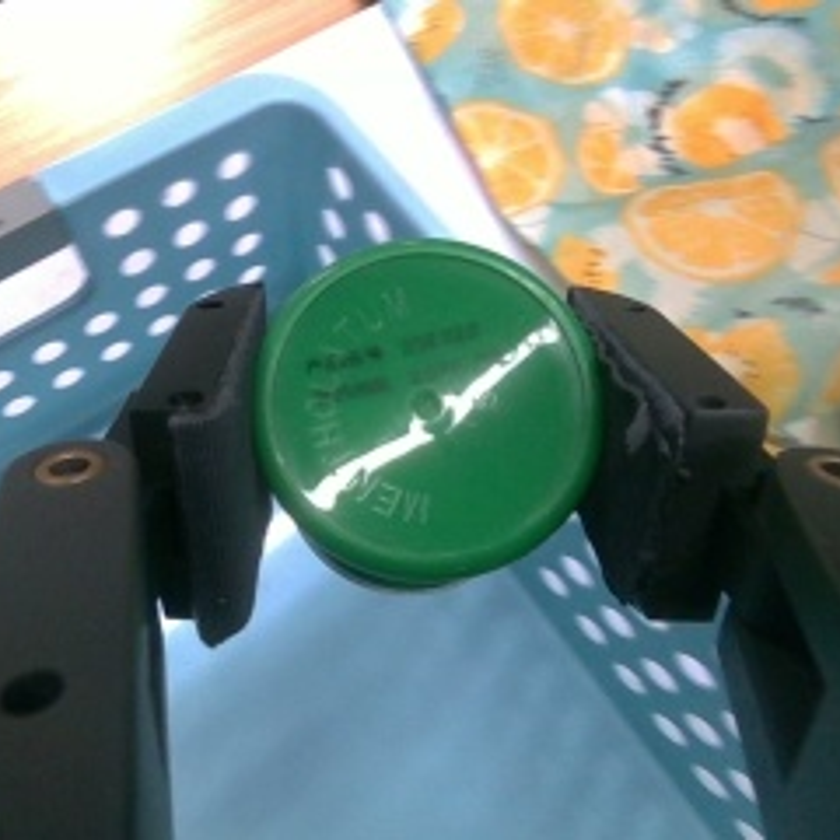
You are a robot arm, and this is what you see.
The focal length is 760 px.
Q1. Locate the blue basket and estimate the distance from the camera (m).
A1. [148, 225], 0.178 m

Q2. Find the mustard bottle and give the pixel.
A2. No mustard bottle in view, so I can't say.

